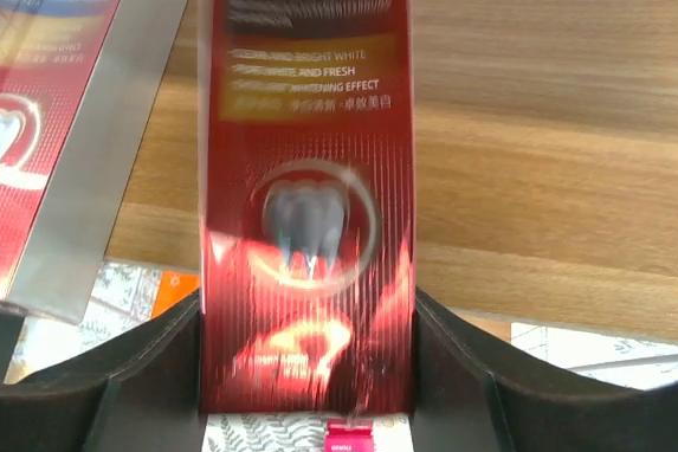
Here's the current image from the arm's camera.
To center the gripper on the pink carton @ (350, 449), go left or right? right
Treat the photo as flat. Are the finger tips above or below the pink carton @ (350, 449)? above
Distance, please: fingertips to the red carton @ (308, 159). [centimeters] 5.1 centimetres
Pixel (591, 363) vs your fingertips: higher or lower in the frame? lower
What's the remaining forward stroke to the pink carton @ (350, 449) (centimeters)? 1.6 centimetres
